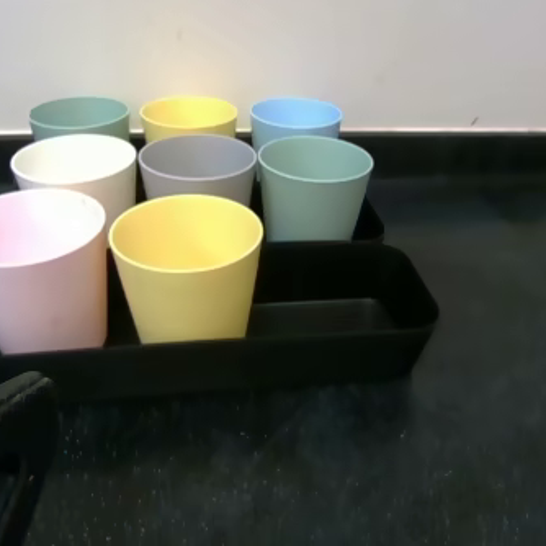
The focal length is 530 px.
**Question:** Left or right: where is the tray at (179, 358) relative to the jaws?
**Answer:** Left, as far as I can tell.

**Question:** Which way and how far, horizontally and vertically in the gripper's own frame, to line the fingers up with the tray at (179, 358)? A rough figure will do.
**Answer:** It's 2 in left and 4 in down.

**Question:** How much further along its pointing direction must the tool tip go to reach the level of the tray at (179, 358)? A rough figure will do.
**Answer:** 5 in ahead.

